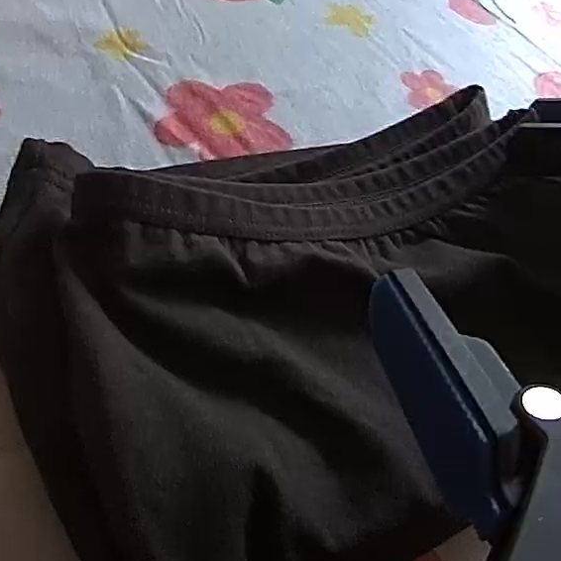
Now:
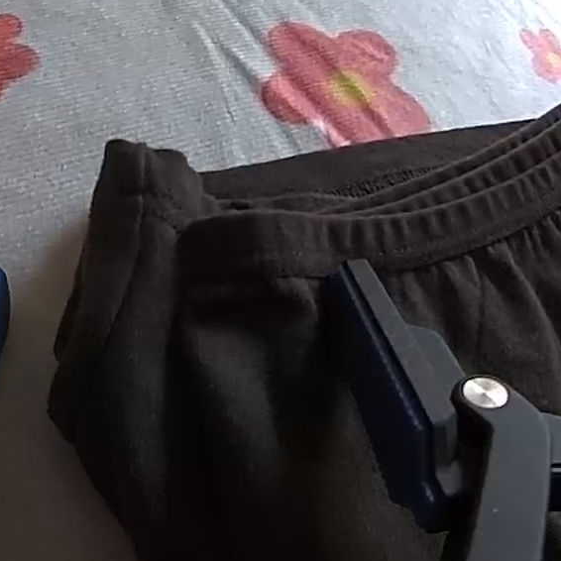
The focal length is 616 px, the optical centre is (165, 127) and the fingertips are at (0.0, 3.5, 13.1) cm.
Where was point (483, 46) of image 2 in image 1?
[359, 87]
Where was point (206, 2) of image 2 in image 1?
[124, 70]
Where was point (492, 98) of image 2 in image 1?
[357, 125]
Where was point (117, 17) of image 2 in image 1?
[57, 83]
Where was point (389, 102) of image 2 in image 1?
[257, 131]
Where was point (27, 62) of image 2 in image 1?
out of view
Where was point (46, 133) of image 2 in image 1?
out of view
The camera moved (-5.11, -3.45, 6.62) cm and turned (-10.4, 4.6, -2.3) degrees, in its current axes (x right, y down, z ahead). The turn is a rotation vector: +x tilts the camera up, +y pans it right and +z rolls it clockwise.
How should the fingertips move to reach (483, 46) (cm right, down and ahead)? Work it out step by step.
In image 1: (359, 87)
Lens distortion: too large to triangulate
Depth by eye ~ 20.9 cm
Right of the camera ~ 12.0 cm
Down from the camera ~ -3.1 cm
From the fingertips = (right, down, depth) - fingertips = (12.0, -3.1, 20.9) - (0.0, 3.5, 13.1) = (12.0, -6.6, 7.8) cm
Between the fingers? no
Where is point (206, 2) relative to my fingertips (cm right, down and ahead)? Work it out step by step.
In image 1: (124, 70)
Lens distortion: small
Corrected for the turn = (124, 70) rotated by (10.4, -4.6, 2.3) degrees = (76, -50)
Disparity in x = 76 - 206 = -130 px
Pixels from centre = 76 - 165 = -89 px
Depth = (focal length * move right - pixels from centre * move ahead) / disparity = (616 * (-5.11) - (-89) * 6.62) / (-130) = (-3147.76 - (-589.18)) / (-130) = -2558.58 / (-130) = 19.7 cm
Right of the camera = (x - centre x) * depth / focal length = (206 - 165) * 19.7 / 616 = 1.3 cm
Down from the camera = (y - centre y) * depth / focal length = (2 - 127) * 19.7 / 616 = -4.0 cm
From the fingertips = (right, down, depth) - fingertips = (1.3, -4.0, 19.7) - (0.0, 3.5, 13.1) = (1.3, -7.5, 6.6) cm
Between the fingers? no
